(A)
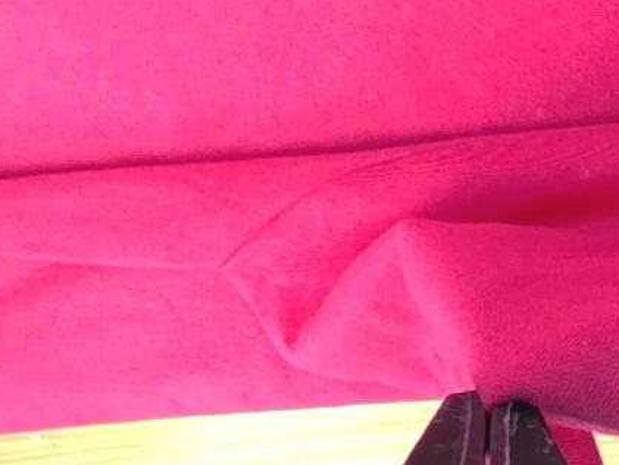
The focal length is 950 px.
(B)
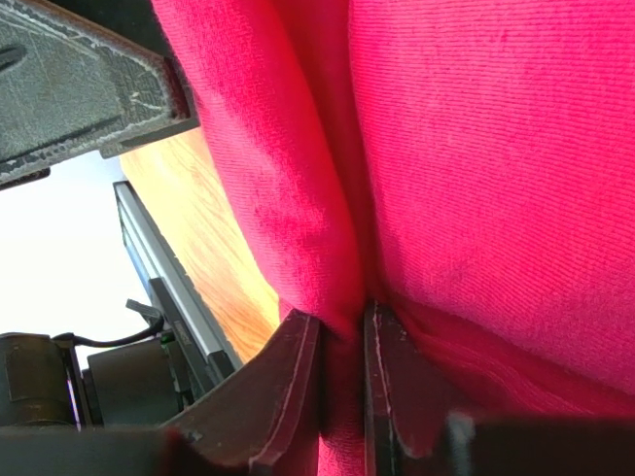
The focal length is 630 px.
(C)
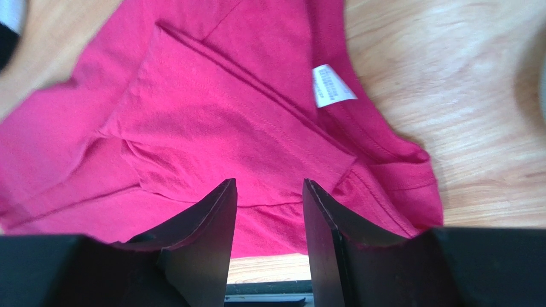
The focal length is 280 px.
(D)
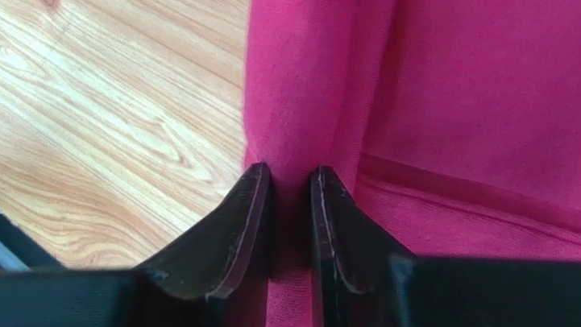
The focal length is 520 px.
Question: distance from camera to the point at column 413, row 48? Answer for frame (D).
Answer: It's 15 cm away.

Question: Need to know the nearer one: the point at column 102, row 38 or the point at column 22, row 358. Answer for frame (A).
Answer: The point at column 102, row 38.

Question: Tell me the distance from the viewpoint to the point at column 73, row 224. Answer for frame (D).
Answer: It's about 24 cm away.

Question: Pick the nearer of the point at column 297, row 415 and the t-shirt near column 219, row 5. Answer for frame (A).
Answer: It looks like the t-shirt near column 219, row 5 is nearer.

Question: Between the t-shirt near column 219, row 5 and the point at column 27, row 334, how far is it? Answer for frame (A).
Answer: Around 13 cm, point to point.

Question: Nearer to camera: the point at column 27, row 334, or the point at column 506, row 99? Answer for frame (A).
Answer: The point at column 506, row 99 is nearer the lens.

